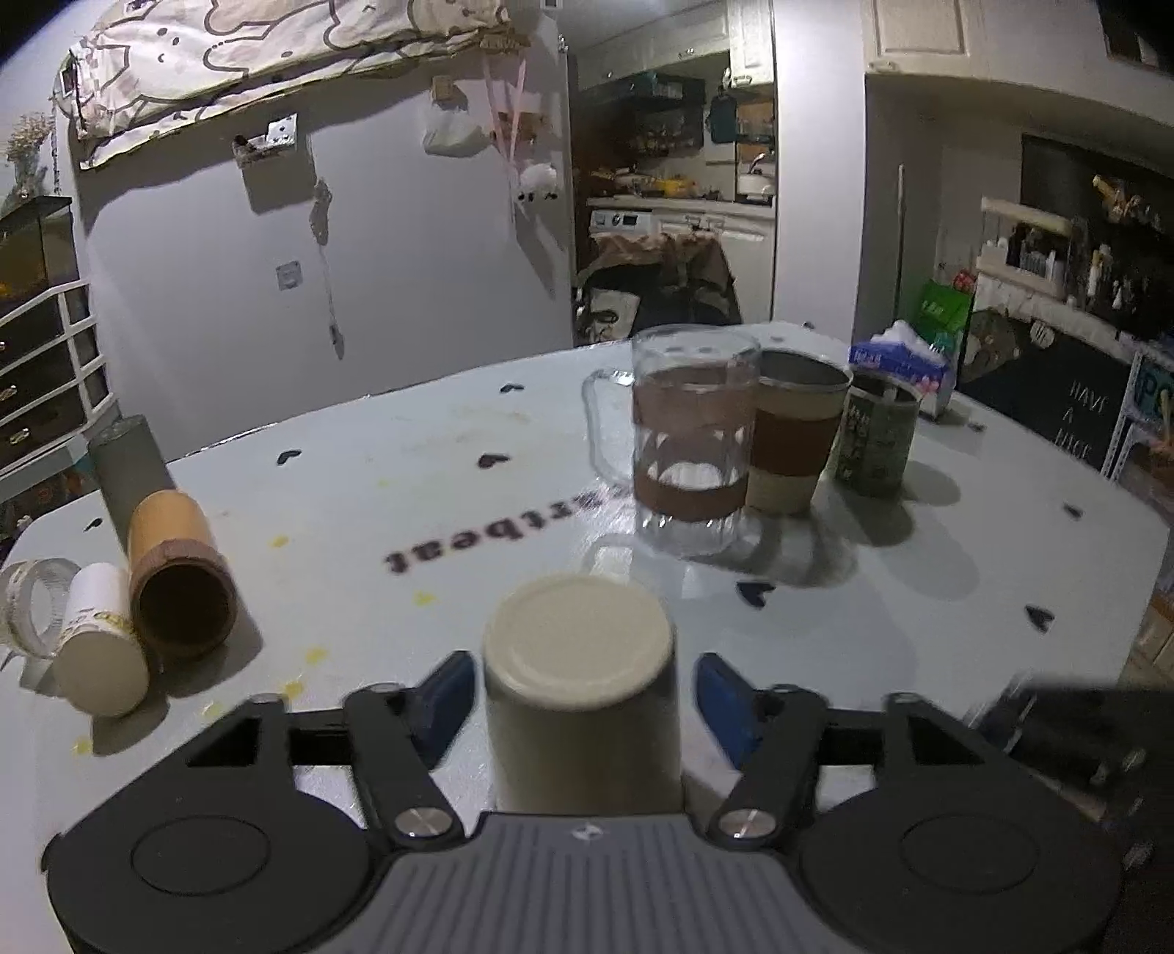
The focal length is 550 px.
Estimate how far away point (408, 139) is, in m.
0.887
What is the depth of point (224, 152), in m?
0.711
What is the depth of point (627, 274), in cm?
125.3
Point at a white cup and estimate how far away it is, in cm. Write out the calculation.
Location: (580, 654)
Endpoints: (487, 699), (676, 690)
Apparent span = √((676 - 487)² + (699 - 690)²) = 189 px
Physical span ≈ 4.7 cm
Distance from the camera = focal length × physical span / apparent span = 550 × 4.7 / 189 = 13.7 cm
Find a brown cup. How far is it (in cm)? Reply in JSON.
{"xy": [800, 389], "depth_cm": 31.0}
